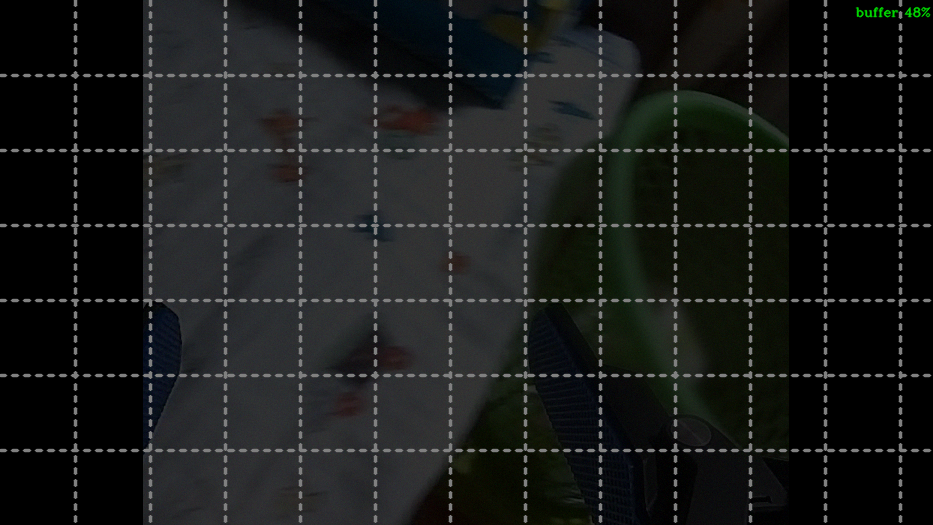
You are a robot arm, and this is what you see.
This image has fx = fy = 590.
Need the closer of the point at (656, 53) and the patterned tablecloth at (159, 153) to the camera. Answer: The patterned tablecloth at (159, 153) is in front.
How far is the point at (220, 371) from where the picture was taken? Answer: Estimated at 22.4 cm.
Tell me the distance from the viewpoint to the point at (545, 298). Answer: Depth: 29.7 cm.
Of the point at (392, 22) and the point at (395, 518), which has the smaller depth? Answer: Closer: the point at (395, 518)
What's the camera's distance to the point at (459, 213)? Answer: 30.3 cm from the camera.
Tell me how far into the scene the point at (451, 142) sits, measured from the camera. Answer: Looks like 32.5 cm.
